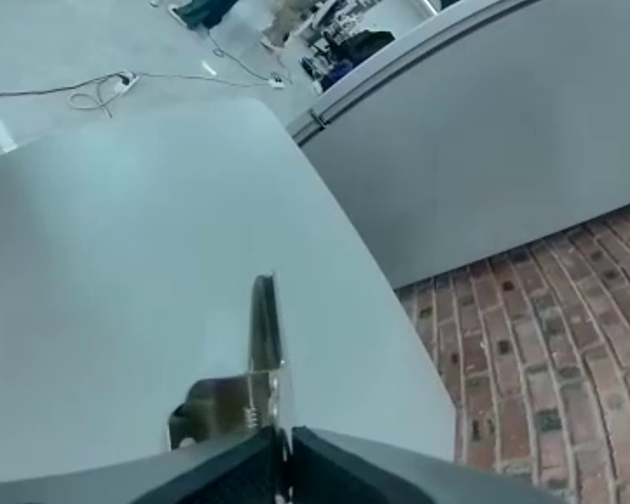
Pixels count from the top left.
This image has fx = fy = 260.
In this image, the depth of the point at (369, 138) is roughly 59 cm.
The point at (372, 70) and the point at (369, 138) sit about 14 cm from each other.
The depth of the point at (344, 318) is 25 cm.
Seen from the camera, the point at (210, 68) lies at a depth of 166 cm.
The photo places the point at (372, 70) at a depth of 50 cm.
